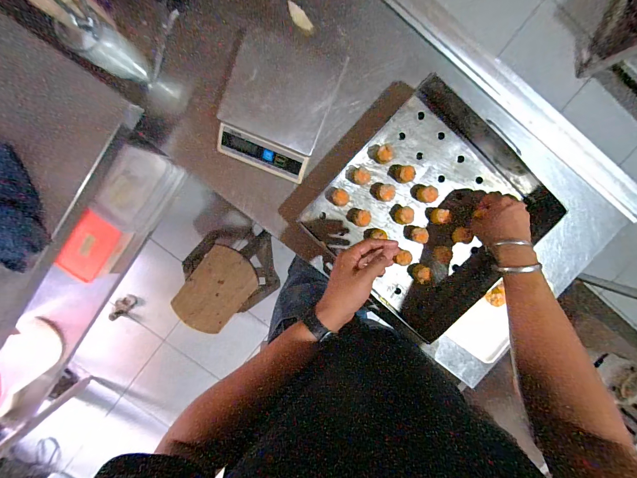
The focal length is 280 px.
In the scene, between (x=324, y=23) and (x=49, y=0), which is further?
(x=324, y=23)

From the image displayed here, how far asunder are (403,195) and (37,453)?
213.5 centimetres

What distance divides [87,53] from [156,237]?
95.1 cm

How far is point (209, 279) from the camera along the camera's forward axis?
93.1cm

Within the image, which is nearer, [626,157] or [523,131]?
[523,131]

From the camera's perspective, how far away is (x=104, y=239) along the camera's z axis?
3.133 ft

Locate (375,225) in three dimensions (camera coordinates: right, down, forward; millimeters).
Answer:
(121, -28, 595)

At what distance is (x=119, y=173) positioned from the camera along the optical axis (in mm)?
888

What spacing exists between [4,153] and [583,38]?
2.022 m

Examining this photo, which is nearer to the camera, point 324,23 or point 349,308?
point 349,308

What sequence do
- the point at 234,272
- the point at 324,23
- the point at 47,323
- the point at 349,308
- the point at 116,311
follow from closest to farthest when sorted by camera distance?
1. the point at 349,308
2. the point at 324,23
3. the point at 234,272
4. the point at 47,323
5. the point at 116,311

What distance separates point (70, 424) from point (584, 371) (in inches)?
85.64

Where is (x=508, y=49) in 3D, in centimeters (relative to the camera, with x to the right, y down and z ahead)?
(97.5, -97.3, 145.1)

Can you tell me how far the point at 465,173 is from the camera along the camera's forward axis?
1.868ft

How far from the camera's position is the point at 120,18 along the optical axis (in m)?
0.523

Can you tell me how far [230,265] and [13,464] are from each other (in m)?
1.614

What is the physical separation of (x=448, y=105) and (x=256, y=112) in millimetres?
366

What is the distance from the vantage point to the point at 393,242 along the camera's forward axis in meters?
0.441

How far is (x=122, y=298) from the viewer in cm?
136.9

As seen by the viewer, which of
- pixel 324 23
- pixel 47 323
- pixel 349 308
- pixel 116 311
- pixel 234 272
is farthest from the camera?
pixel 116 311

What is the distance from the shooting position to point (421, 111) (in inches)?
21.75

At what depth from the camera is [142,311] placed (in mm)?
1419

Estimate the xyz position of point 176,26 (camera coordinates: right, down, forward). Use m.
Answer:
(-0.269, -0.403, 0.536)
